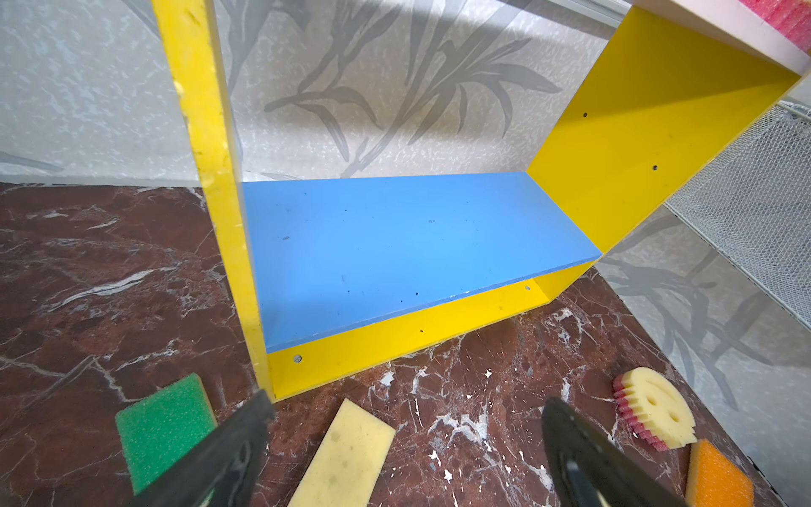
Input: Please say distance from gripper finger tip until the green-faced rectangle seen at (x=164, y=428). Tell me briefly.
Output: From the fingertips, the distance to the green-faced rectangle seen at (x=164, y=428) comes to 319 millimetres.
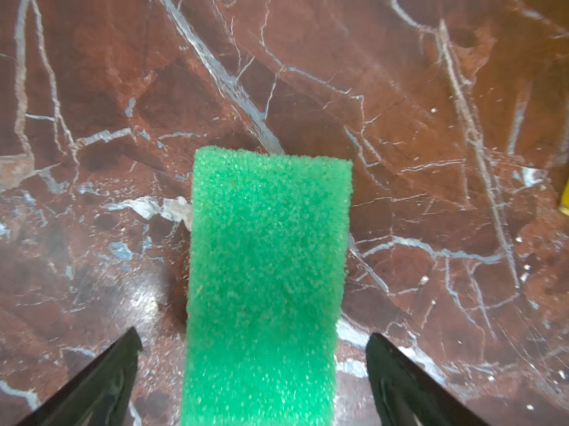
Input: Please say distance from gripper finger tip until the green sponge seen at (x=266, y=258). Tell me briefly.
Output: From the fingertips, the distance to the green sponge seen at (x=266, y=258) comes to 34 millimetres.
